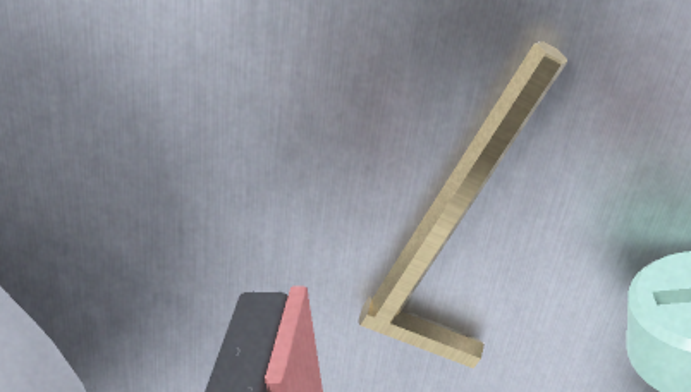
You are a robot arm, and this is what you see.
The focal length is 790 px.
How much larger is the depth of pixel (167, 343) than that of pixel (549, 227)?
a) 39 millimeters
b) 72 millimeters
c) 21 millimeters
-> c)
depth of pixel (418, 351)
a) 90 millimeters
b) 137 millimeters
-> b)
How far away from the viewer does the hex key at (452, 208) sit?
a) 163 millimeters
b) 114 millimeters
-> b)
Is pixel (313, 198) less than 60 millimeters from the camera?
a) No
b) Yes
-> a)
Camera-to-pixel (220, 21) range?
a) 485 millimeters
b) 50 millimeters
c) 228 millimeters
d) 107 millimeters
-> d)
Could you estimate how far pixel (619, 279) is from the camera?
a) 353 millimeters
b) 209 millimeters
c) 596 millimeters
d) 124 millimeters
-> d)
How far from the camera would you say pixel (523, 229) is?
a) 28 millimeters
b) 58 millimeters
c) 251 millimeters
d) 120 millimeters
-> d)
